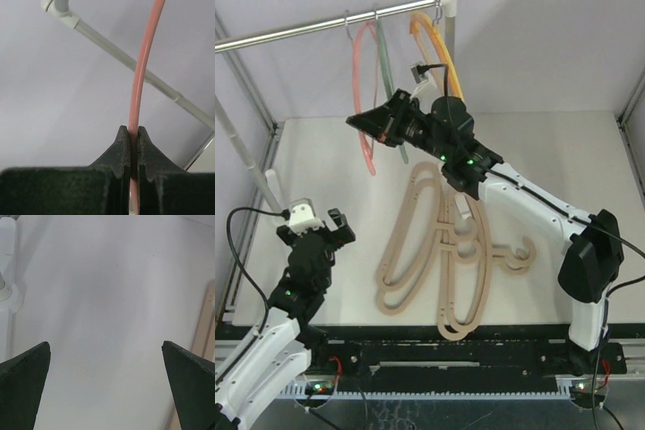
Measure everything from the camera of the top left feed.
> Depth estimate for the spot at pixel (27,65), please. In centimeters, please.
55.3 cm
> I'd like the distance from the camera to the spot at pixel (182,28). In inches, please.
21.0 in
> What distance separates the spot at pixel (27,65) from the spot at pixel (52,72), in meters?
0.063 m
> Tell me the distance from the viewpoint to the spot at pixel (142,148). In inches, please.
3.8 in
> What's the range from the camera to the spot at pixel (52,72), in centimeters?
56.3 cm
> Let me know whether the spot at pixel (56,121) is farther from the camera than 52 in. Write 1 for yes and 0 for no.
0
